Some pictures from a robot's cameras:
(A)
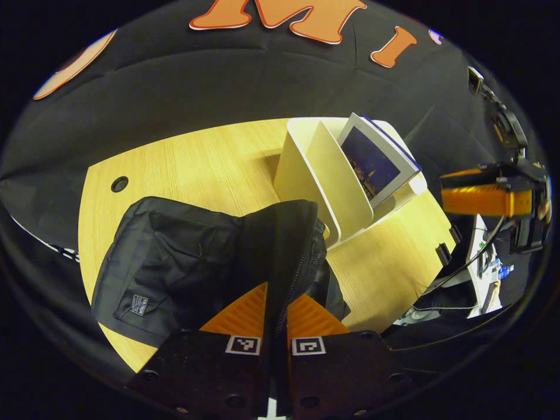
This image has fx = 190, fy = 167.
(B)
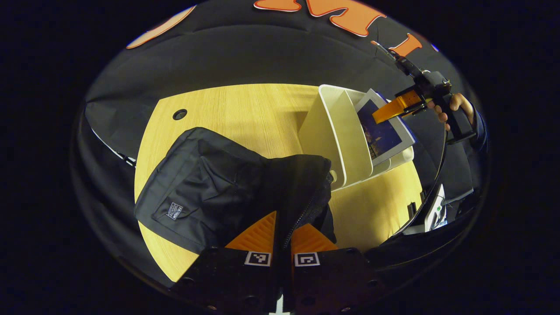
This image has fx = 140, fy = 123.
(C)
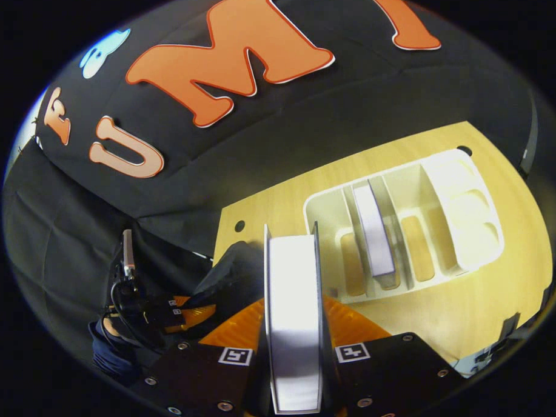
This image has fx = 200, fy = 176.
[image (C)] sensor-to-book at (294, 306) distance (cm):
10.7
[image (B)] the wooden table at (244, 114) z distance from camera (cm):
43.5
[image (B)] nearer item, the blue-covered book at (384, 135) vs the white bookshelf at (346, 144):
blue-covered book
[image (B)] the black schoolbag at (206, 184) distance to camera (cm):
28.1
